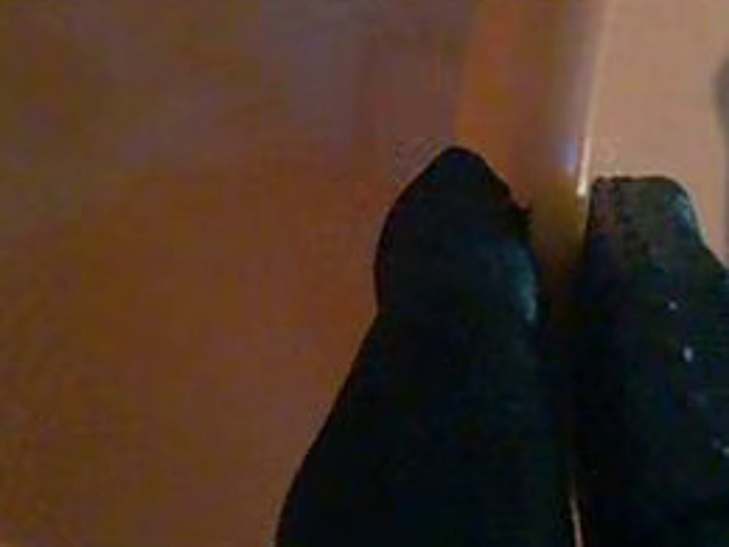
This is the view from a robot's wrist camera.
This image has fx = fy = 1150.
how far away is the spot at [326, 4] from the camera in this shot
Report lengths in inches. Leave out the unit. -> 7.6
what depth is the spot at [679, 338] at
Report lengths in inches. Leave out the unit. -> 2.8
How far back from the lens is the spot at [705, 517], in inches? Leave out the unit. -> 2.5
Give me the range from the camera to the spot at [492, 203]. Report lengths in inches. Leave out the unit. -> 3.4
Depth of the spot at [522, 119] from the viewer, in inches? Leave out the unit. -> 3.5
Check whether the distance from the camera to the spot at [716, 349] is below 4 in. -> yes
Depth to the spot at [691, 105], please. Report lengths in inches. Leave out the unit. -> 7.3
